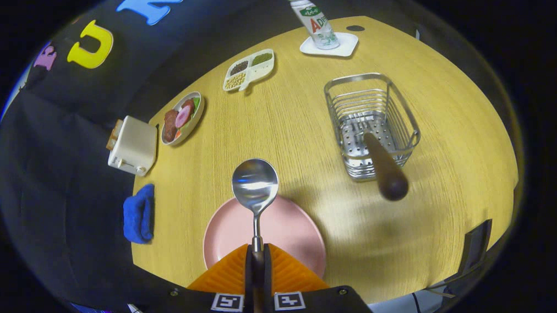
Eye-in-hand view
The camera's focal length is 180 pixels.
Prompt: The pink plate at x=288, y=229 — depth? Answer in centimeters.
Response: 20.9 centimeters

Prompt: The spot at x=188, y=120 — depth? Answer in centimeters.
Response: 43.5 centimeters

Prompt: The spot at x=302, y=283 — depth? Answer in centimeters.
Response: 7.5 centimeters

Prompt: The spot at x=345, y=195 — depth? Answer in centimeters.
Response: 20.6 centimeters

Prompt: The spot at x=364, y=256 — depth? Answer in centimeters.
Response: 15.9 centimeters

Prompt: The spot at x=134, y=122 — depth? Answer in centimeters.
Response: 48.9 centimeters

